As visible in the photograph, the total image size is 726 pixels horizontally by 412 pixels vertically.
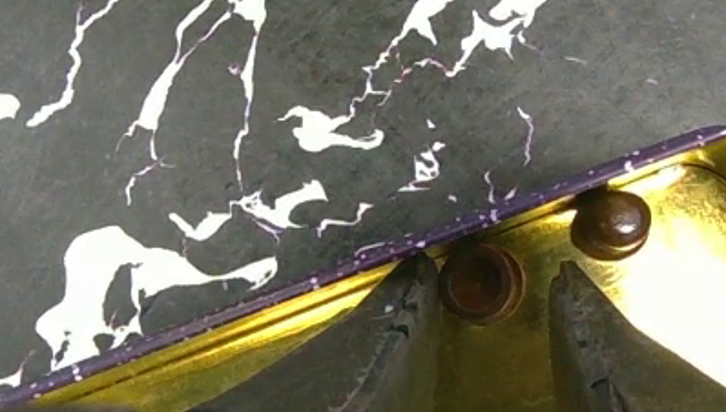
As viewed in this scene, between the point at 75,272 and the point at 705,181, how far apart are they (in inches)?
5.61

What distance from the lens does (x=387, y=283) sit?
0.423ft

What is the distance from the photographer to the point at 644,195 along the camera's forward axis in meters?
0.161

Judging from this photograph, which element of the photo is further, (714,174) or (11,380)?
(11,380)

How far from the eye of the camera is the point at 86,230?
19.4 cm

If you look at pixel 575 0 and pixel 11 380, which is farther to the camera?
pixel 11 380

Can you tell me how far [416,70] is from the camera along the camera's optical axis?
181 mm

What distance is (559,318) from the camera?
117 mm

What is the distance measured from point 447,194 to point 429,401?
0.177ft

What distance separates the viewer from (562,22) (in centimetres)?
17.4

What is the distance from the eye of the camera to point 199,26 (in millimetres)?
193

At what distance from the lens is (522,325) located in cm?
16.4

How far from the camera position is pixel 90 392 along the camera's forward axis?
0.186 metres

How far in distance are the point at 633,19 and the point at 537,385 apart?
84 mm

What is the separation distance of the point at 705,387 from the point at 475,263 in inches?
3.20

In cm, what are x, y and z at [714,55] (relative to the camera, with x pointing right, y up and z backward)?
(7.9, 3.4, -16.6)

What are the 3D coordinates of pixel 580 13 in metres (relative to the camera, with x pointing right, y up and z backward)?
(0.050, 0.044, -0.174)

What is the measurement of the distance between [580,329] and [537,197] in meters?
0.057

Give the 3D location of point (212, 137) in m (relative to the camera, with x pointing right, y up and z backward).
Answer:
(-0.033, 0.016, -0.189)

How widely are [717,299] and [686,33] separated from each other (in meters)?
0.060

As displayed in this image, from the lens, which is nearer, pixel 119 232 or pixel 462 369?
pixel 462 369
